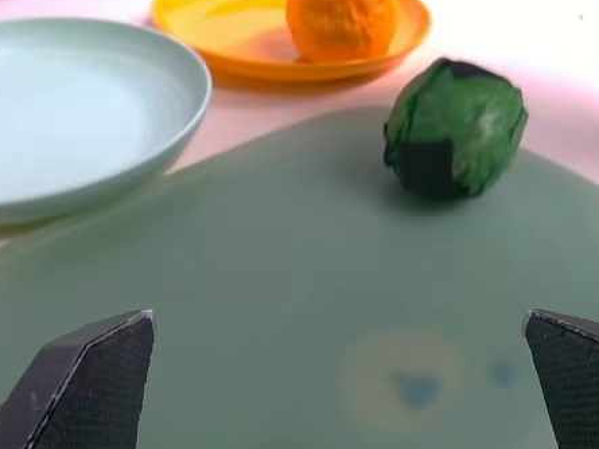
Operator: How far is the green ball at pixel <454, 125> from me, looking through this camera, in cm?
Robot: approx. 21.5 centimeters
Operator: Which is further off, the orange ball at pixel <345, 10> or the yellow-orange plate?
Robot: the yellow-orange plate
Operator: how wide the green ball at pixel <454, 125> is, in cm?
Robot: approx. 5.6 centimeters
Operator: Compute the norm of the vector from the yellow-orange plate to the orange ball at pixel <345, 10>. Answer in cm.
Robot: approx. 12.2 centimeters
